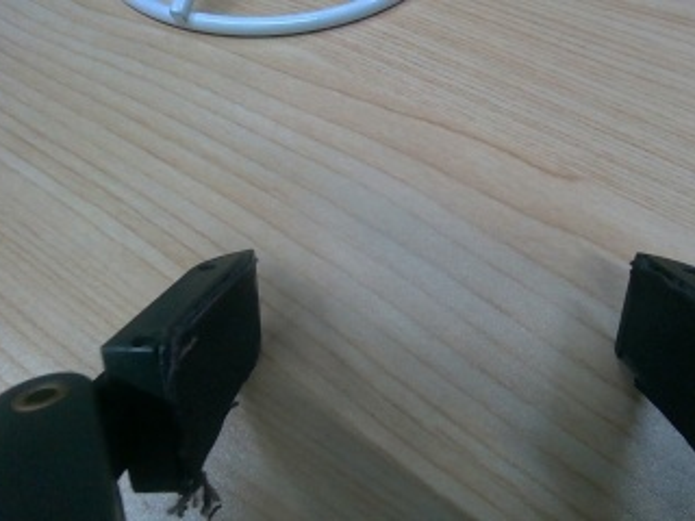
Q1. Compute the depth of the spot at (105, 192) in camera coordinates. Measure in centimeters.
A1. approximately 13.1 centimetres

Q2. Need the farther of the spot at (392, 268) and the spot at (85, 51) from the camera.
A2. the spot at (85, 51)

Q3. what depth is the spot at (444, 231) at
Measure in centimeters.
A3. approximately 11.8 centimetres

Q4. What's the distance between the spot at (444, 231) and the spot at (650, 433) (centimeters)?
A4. approximately 6.4 centimetres

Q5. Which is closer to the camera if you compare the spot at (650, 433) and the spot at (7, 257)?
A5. the spot at (650, 433)

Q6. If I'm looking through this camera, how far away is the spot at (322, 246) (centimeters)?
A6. approximately 11.8 centimetres

